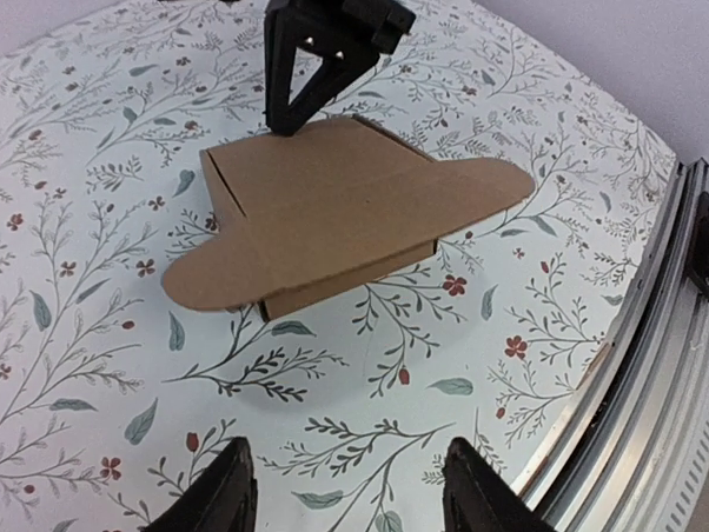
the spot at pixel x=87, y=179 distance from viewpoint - 11 in.
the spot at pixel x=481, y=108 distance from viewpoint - 16 in.
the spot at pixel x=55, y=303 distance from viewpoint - 9 in.
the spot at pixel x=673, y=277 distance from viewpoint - 13 in.
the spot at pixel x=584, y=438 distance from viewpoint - 10 in.
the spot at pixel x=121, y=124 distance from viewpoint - 12 in.
